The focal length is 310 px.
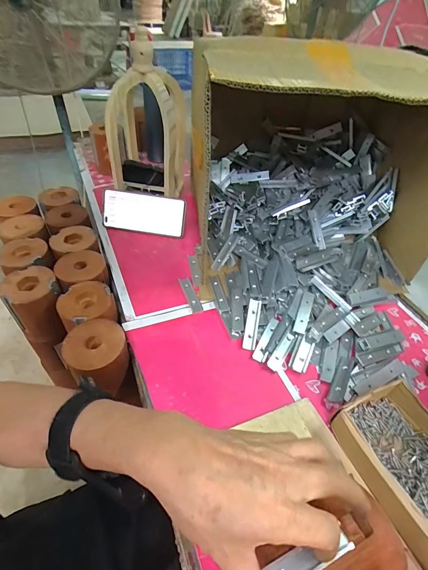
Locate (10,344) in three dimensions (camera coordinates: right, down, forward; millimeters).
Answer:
(-491, 144, 754)

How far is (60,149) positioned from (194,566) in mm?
2807

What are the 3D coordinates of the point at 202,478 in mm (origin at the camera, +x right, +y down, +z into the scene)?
(-7, 120, 193)

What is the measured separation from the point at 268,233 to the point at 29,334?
471 millimetres

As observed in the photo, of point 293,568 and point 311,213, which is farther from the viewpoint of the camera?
point 311,213

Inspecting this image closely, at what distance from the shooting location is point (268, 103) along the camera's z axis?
655 millimetres

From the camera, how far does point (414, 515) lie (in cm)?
28.7

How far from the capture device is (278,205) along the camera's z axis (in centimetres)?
64.9

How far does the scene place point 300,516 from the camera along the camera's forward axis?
195mm

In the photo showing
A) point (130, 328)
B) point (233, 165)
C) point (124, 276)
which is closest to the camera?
point (130, 328)

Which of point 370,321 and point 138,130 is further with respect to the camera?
point 138,130

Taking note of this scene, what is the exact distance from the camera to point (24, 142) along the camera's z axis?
2283 millimetres

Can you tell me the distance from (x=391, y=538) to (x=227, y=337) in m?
0.283

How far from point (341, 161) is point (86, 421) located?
0.678 m

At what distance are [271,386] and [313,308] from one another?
0.151m

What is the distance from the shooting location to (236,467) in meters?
0.203

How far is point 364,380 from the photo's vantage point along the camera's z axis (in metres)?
0.415

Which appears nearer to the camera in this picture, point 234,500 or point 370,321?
point 234,500

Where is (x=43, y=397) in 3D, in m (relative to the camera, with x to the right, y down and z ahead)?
(-0.146, 0.097, 0.268)

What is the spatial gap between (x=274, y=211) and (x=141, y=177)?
0.958 ft

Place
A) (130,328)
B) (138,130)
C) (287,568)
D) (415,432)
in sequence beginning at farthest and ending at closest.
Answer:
(138,130) → (130,328) → (415,432) → (287,568)

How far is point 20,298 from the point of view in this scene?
45.4 centimetres

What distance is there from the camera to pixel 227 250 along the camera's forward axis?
0.574 m
